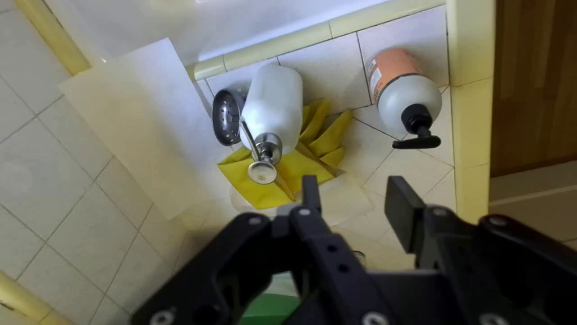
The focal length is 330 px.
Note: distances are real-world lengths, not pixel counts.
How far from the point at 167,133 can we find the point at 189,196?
5.24 inches

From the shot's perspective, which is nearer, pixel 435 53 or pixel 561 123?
pixel 435 53

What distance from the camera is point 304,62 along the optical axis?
45.2 centimetres

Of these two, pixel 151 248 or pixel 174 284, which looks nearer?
pixel 174 284

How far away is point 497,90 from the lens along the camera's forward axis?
1.418m

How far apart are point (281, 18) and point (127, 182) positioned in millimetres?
347

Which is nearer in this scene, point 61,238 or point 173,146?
point 61,238

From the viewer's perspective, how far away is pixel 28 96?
401 mm

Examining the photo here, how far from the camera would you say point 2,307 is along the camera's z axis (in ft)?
1.090

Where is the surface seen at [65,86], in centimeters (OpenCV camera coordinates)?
(-30.6, -10.5, 44.9)

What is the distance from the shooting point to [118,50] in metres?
0.470

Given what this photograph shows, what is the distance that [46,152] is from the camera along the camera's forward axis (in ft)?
1.337

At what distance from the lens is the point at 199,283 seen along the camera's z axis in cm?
8.9

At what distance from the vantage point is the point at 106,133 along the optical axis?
49.5 cm

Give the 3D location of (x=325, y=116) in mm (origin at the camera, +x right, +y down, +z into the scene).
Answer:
(49, -67, 469)

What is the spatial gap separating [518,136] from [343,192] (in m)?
1.394

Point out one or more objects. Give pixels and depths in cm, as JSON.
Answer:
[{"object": "white bottle", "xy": [273, 104], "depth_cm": 36.2}, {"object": "counter", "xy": [329, 72], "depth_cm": 46.0}, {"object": "orange-labelled bottle", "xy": [407, 95], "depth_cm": 34.3}]

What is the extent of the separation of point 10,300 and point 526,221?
5.813 ft
